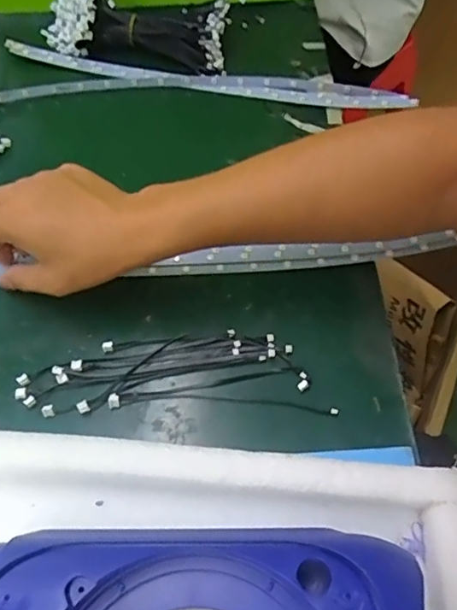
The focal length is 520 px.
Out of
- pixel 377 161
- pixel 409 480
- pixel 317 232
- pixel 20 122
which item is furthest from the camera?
pixel 20 122

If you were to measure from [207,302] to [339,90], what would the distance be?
11.64 inches

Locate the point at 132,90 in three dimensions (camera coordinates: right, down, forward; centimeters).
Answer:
(-10.2, -22.8, 58.4)

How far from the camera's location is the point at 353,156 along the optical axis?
13.20 inches

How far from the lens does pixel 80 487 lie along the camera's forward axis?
0.320 meters

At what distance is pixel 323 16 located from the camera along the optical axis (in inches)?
36.60

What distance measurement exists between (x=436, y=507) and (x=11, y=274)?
33.6 centimetres

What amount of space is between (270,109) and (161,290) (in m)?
0.259

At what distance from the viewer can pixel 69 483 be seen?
0.322 metres

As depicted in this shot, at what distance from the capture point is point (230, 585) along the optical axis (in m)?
0.264

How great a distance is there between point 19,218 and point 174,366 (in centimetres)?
14.7

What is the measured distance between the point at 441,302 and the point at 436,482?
2.431 feet

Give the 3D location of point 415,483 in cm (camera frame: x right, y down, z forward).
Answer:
(10.8, 10.3, 29.3)

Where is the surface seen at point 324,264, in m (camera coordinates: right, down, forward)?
(0.080, -0.033, 0.440)

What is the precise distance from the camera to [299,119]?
1.796 feet

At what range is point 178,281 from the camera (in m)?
0.436

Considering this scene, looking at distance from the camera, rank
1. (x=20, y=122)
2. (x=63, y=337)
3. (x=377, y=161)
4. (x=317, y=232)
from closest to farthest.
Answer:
(x=377, y=161) → (x=317, y=232) → (x=63, y=337) → (x=20, y=122)

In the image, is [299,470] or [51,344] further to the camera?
[51,344]

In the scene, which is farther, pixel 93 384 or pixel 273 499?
pixel 93 384

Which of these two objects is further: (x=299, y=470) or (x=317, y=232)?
(x=317, y=232)

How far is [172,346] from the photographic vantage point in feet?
1.310

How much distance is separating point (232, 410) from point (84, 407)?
4.08 inches

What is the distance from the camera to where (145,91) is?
586 millimetres
